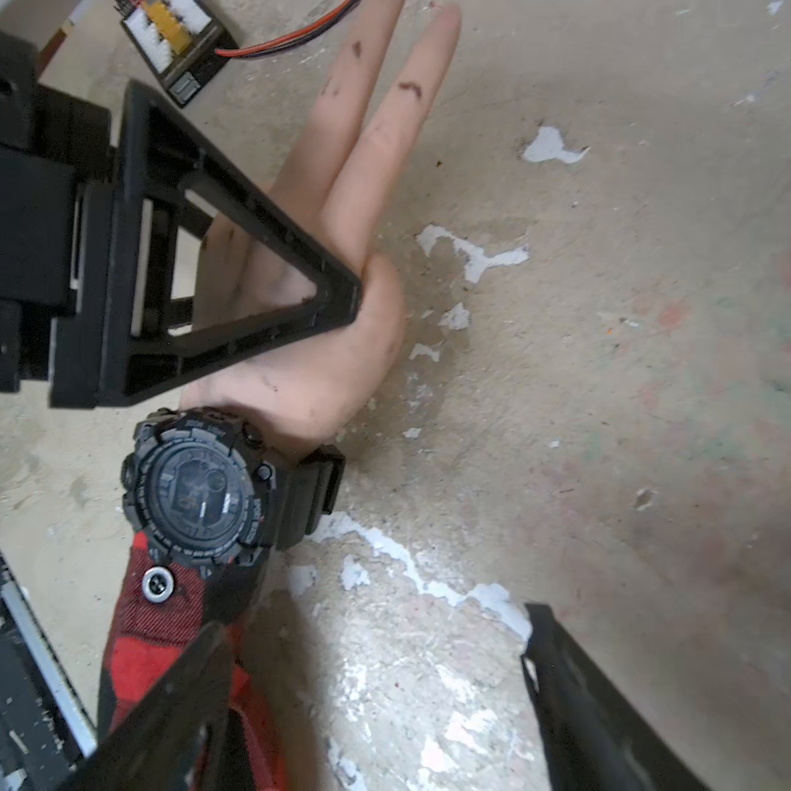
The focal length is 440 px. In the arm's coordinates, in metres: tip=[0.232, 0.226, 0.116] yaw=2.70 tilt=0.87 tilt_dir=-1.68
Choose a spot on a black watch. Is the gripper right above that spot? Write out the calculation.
Black watch: at (219, 501)
Where the gripper would land: (471, 606)
Error right in the image: about -0.067 m
Error up in the image: about 0.034 m
Image right, in the arm's axes = (cos(yaw), sin(yaw)) = (cos(2.70), sin(2.70)) = (-0.904, 0.427)
Image up, in the arm's axes = (-sin(yaw), cos(yaw)) = (-0.427, -0.904)
Move = error right * image right + error up * image up = -0.067 * (-0.904, 0.427) + 0.034 * (-0.427, -0.904) = (0.046, -0.059) m
Target = tip + move = (0.232, 0.226) + (0.046, -0.059) = (0.278, 0.167) m
Distance to move = sqrt(0.046^2 + (-0.059)^2) = 0.075 m
Lined up (within 0.02 m)? 0.075 >= 0.02, so no
